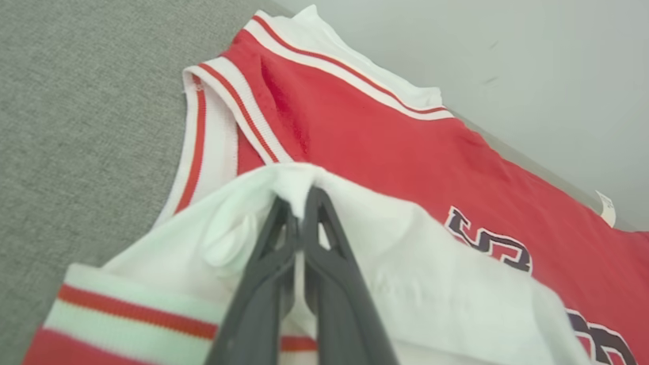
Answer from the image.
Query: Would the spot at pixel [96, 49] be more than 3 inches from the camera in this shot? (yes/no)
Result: Yes
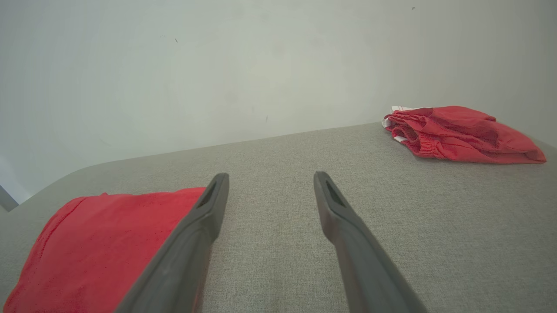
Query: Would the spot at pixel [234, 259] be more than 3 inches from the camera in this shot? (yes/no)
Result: Yes
